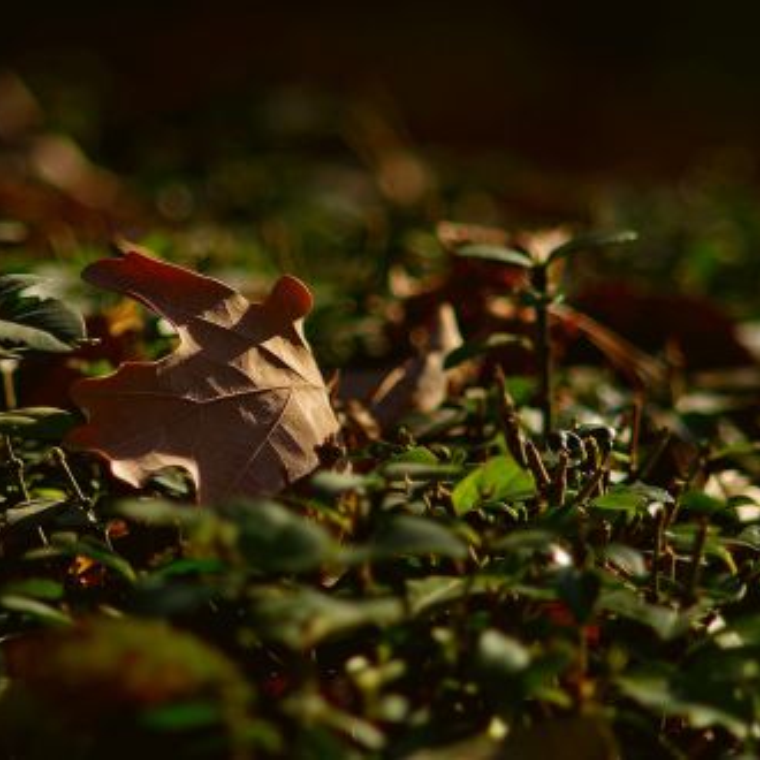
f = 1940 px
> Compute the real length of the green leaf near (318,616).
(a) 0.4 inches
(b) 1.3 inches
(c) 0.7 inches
(b)
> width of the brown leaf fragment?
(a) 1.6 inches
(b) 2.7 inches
(b)
